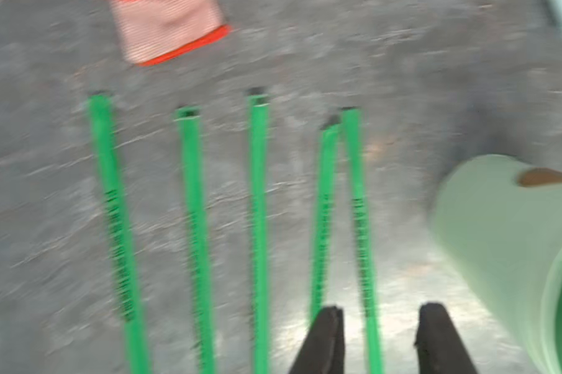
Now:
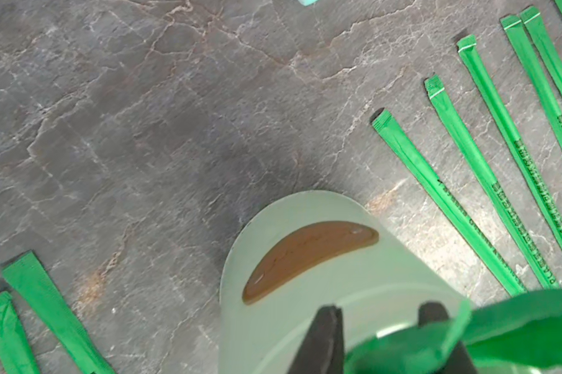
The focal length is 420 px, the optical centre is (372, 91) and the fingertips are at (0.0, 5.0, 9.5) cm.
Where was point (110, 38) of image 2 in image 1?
[445, 6]
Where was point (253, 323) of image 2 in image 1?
[530, 198]
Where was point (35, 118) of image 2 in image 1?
[391, 33]
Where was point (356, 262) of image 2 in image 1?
out of view
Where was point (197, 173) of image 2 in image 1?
[457, 112]
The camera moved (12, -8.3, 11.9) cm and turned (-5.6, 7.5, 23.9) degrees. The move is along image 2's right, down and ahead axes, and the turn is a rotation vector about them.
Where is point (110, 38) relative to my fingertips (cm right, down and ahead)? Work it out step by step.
Same point in image 1: (445, 6)
Lens distortion: small
Corrected for the turn = (445, 6) rotated by (5.6, -7.5, -23.9) degrees = (342, -47)
Disparity in x = 342 - 110 = 232 px
Pixels from centre = 342 - 372 = -30 px
Depth = (focal length * move right - pixels from centre * move ahead) / disparity = (420 * 12 - (-30) * 11.9) / 232 = (5040 - (-357)) / 232 = 5397 / 232 = 23.3 cm
Right of the camera ~ -14.6 cm
Down from the camera ~ -2.8 cm
Offset = (right, down, depth) - fingertips = (-14.6, -2.8, 23.3) - (0.0, 5.0, 9.5) = (-14.6, -7.8, 13.8) cm
Would closing now pinch that exact spot? no
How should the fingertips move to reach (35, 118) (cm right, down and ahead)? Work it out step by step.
Same point in image 1: (391, 33)
Lens distortion: small
Corrected for the turn = (391, 33) rotated by (5.6, -7.5, -23.9) degrees = (303, 0)
Disparity in x = 303 - 35 = 268 px
Pixels from centre = 303 - 372 = -69 px
Depth = (focal length * move right - pixels from centre * move ahead) / disparity = (420 * 12 - (-69) * 11.9) / 268 = (5040 - (-821.1)) / 268 = 5861.1 / 268 = 21.9 cm
Right of the camera ~ -17.7 cm
Down from the camera ~ 1.3 cm
Offset = (right, down, depth) - fingertips = (-17.7, 1.3, 21.9) - (0.0, 5.0, 9.5) = (-17.7, -3.7, 12.4) cm
Would closing now pinch that exact spot? no
